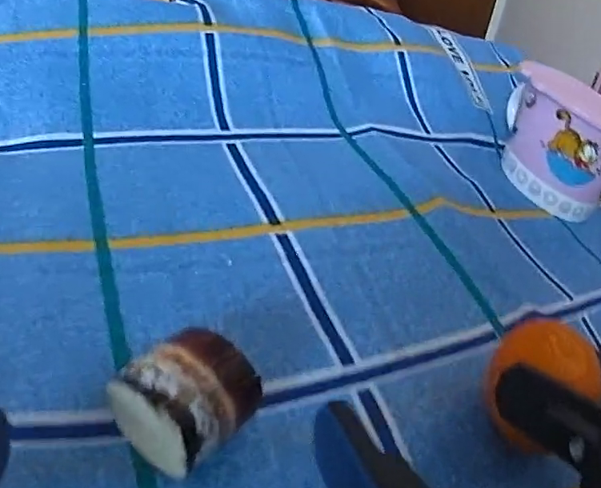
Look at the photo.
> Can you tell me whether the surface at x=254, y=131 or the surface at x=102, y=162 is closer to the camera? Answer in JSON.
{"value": "surface at x=102, y=162"}
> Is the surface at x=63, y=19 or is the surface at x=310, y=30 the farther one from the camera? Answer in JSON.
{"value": "surface at x=310, y=30"}
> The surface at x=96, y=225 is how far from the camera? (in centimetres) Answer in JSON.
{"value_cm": 19.1}
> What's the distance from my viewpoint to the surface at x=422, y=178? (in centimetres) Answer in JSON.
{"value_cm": 27.8}
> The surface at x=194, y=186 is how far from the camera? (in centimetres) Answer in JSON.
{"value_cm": 23.0}
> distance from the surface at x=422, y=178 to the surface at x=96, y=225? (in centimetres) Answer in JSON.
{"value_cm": 18.1}
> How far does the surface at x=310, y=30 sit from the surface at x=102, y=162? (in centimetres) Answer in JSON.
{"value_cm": 19.1}
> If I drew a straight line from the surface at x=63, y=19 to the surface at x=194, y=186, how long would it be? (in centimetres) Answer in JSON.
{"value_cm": 14.3}
